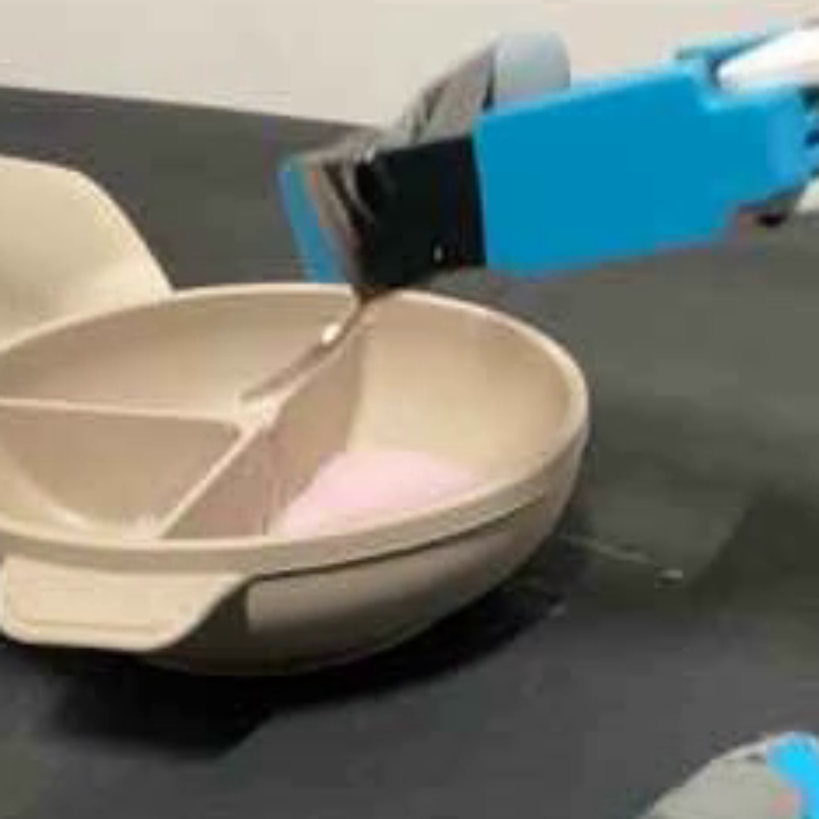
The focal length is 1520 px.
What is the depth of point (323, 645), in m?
0.354
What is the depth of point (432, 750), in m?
0.350
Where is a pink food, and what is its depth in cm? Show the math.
Location: (362, 488)
Endpoints: (292, 502), (456, 465)
Apparent size = sqrt((456 - 292)^2 + (502 - 465)^2) = 168 px
Physical size: about 5.0 cm
Depth = focal length * physical size / apparent size = 1520 * 5.0 / 168 = 45.2 cm
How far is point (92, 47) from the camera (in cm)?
79.6
